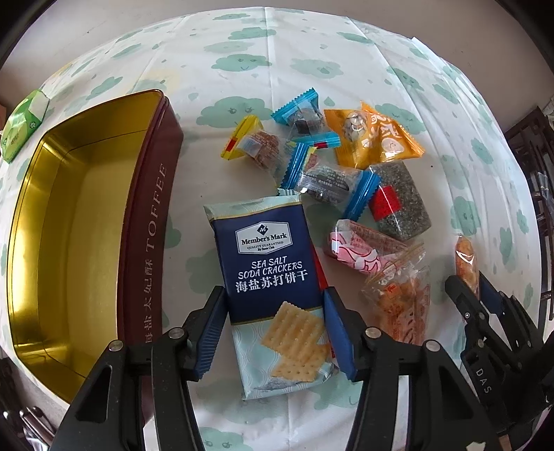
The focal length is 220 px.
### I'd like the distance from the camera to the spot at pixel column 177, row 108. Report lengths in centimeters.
17.4

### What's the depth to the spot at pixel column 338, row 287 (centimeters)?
14.0

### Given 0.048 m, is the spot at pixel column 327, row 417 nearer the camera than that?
No.

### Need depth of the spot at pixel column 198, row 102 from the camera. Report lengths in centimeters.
17.6

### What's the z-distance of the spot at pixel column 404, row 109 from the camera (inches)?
7.8

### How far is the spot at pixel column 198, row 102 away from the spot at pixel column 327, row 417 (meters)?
0.296

